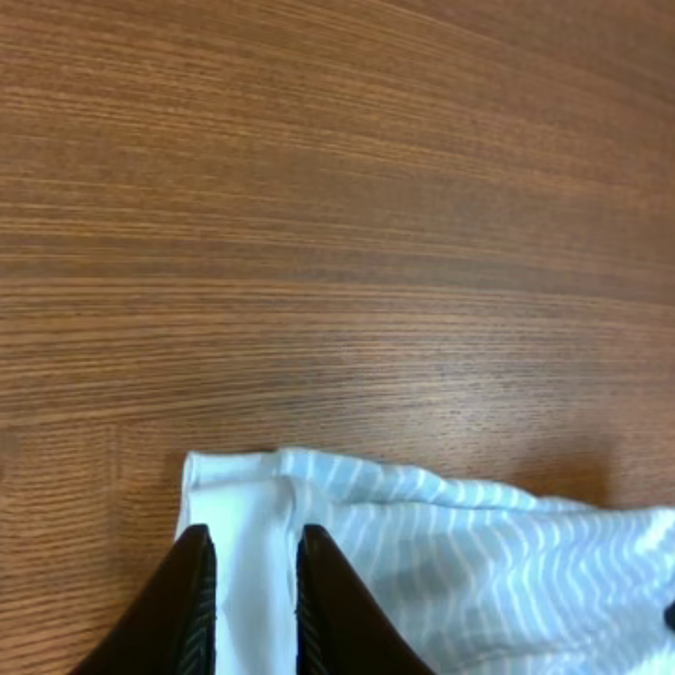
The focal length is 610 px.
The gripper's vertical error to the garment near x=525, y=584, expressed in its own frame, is 13 cm down.
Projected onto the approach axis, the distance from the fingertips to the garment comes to 11 cm.
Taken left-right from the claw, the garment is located 11 cm right.
